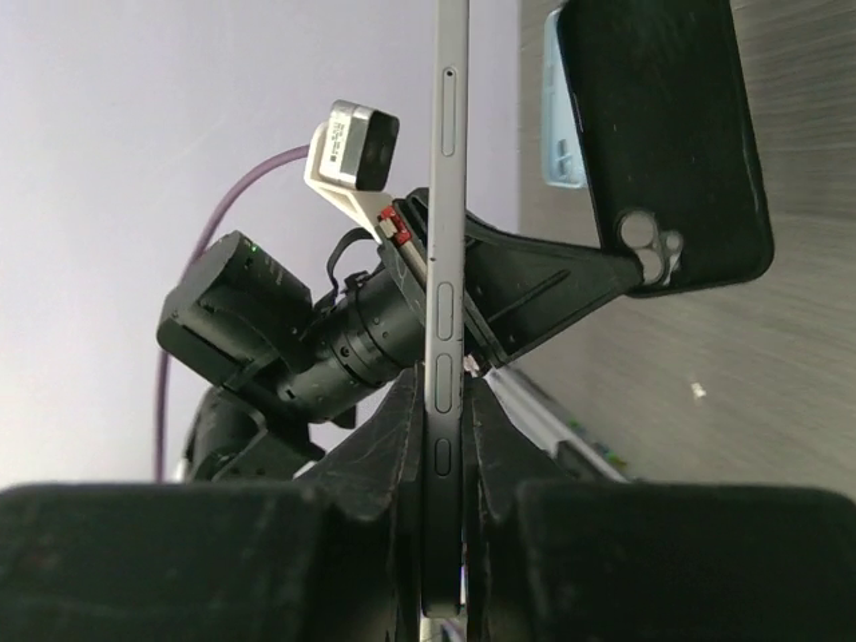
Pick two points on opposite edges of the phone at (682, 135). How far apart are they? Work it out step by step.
True span ~ 7.6 cm
Opposite edges: (583, 154), (752, 123)
Span in pixels = sqrt((752 - 583)**2 + (154 - 123)**2) = 172 px
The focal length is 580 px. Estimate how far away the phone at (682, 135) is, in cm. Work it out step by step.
Depth = focal length * true span / span in pixels = 580 * 7.6 / 172 = 25.6 cm
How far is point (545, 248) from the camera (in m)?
0.290
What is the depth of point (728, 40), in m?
0.246
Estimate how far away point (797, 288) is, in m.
0.310
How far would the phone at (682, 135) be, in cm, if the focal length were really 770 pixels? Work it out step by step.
Depth = focal length * true span / span in pixels = 770 * 7.6 / 172 = 34.0 cm
